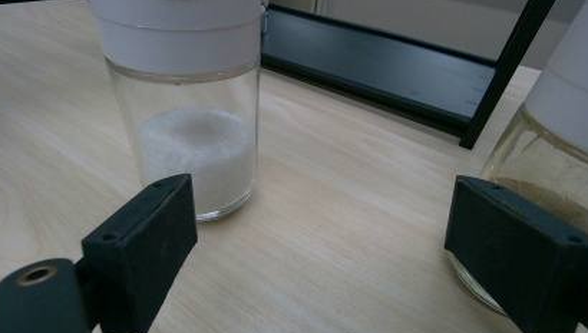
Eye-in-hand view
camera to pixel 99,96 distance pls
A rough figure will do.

0.25 meters from the camera.

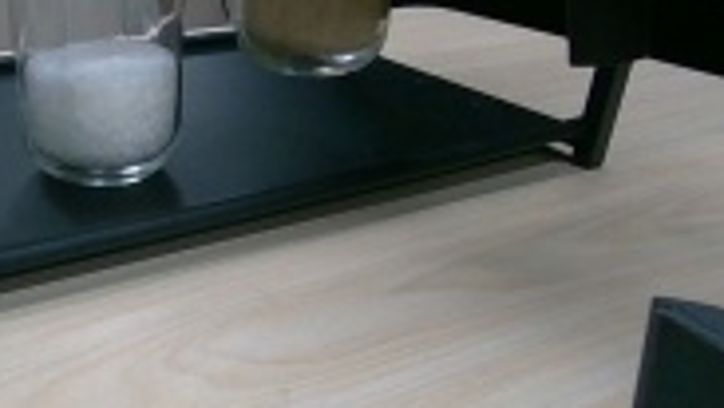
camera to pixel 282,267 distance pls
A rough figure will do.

0.28 meters from the camera.

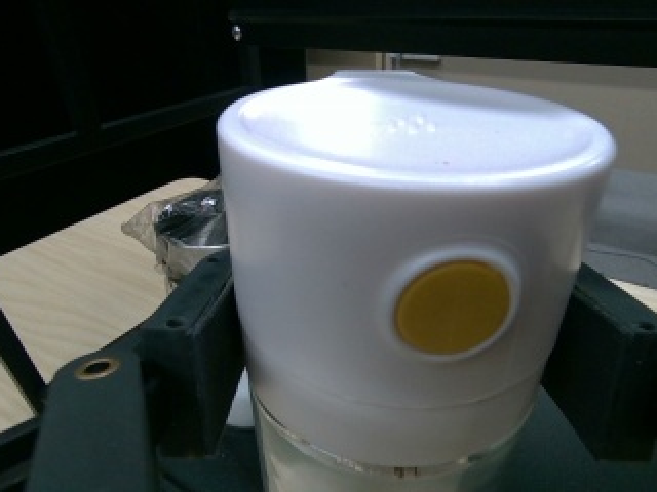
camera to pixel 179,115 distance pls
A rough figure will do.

0.27 meters from the camera.

